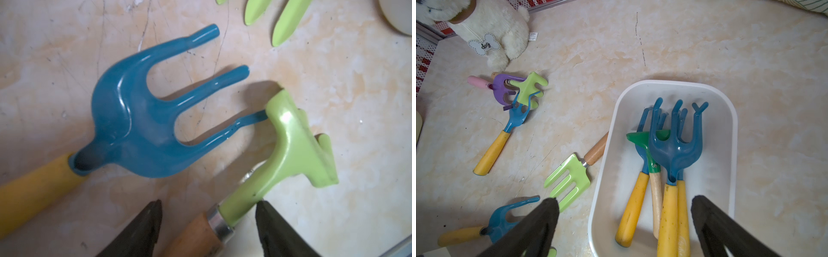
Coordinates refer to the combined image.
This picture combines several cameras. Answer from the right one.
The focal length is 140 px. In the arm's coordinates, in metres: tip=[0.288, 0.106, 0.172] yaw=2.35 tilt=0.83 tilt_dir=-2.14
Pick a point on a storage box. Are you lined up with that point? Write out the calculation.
Storage box: pixel (672, 83)
Where the gripper would land, going straight down: (645, 192)
Offset right in the image: about 0.051 m
Offset up in the image: about 0.145 m
Image right, in the arm's axes = (cos(yaw), sin(yaw)) = (cos(2.35), sin(2.35)) = (-0.703, 0.711)
Image up, in the arm's axes = (-sin(yaw), cos(yaw)) = (-0.711, -0.703)
Move = offset right * image right + offset up * image up = 0.051 * (-0.703, 0.711) + 0.145 * (-0.711, -0.703) = (-0.139, -0.066) m
Target = tip + move = (0.288, 0.106) + (-0.139, -0.066) = (0.149, 0.040) m
Length of the move = sqrt((-0.139)^2 + (-0.066)^2) = 0.154 m
Lined up (within 0.02 m)? 0.154 >= 0.02, so no
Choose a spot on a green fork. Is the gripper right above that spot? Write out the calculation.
Green fork: pixel (572, 178)
Where the gripper would land, going straight down: (645, 192)
Offset right in the image: about -0.141 m
Offset up in the image: about 0.021 m
Image right, in the arm's axes = (cos(yaw), sin(yaw)) = (cos(2.35), sin(2.35)) = (-0.703, 0.711)
Image up, in the arm's axes = (-sin(yaw), cos(yaw)) = (-0.711, -0.703)
Move = offset right * image right + offset up * image up = -0.141 * (-0.703, 0.711) + 0.021 * (-0.711, -0.703) = (0.084, -0.115) m
Target = tip + move = (0.288, 0.106) + (0.084, -0.115) = (0.372, -0.009) m
Length of the move = sqrt(0.084^2 + (-0.115)^2) = 0.142 m
Lined up (within 0.02 m)? 0.142 >= 0.02, so no
